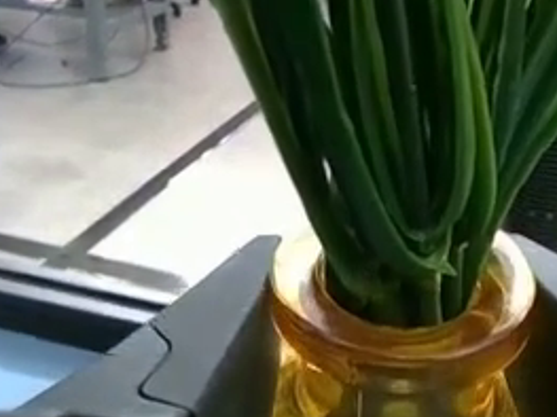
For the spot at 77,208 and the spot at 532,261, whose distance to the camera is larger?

the spot at 77,208

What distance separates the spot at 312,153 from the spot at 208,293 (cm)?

2.2 cm

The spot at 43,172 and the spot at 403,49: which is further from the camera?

the spot at 43,172

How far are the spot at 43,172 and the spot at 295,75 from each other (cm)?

228.1 cm

